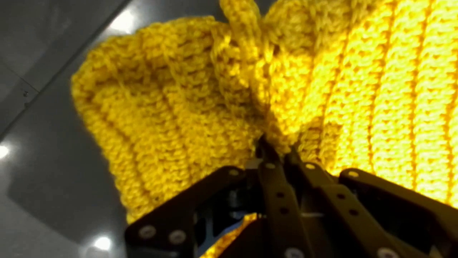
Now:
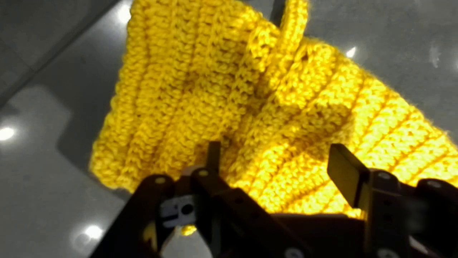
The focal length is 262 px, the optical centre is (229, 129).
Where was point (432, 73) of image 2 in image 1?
out of view
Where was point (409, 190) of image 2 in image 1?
on the gripper
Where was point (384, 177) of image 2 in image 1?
on the gripper
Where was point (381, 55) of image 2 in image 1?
out of view
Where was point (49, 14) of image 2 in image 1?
out of view
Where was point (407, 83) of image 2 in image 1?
out of view
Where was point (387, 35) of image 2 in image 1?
out of view
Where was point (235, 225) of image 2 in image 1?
on the gripper
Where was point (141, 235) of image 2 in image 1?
on the gripper
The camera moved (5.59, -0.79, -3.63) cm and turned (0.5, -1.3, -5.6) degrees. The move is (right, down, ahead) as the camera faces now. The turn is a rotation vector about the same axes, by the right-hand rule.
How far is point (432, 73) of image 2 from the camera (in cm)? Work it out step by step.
Match in image 1: out of view, so can't triangulate
Depth ≈ 20.3 cm
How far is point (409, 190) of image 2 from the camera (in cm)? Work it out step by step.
Match in image 1: it moves with the camera, so can't triangulate
Depth ≈ 11.8 cm
